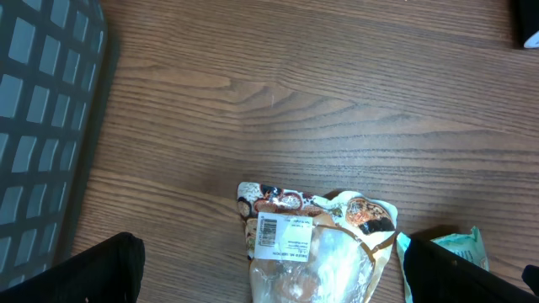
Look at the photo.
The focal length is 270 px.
### Do I correct left or right to get aligned with the mint-green packet at pixel (465, 245)?
Right

### How far from the tips of my gripper is the white label at pixel (283, 231)?
0.149 m

### Does the TCP fall short of the mint-green packet at pixel (465, 245) after 0.2 m along its heading?
No

